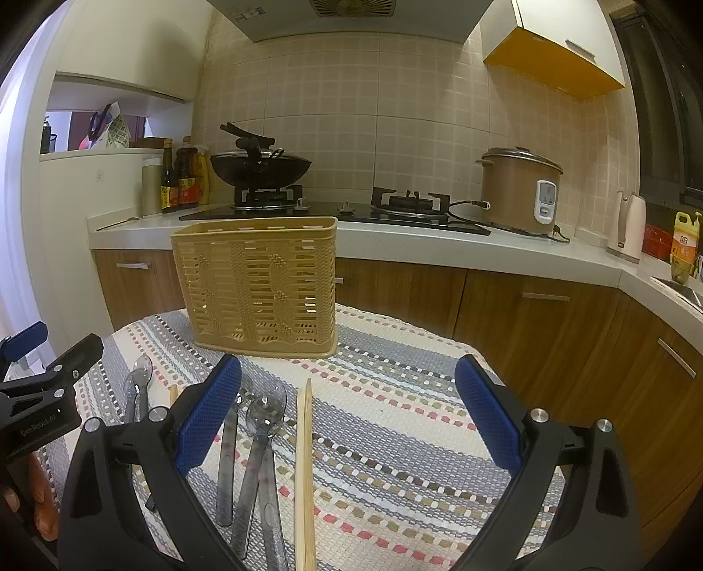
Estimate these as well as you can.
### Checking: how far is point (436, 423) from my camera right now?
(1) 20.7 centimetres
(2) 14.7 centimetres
(1)

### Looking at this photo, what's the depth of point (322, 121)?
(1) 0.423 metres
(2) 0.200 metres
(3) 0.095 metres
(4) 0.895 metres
(4)

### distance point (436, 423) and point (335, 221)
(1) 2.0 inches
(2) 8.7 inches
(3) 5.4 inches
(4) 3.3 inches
(2)

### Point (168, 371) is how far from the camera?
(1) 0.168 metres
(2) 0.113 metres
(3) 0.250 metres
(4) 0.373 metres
(3)

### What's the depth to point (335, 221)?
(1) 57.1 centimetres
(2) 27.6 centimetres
(2)

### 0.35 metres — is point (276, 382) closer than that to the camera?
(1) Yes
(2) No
(1)

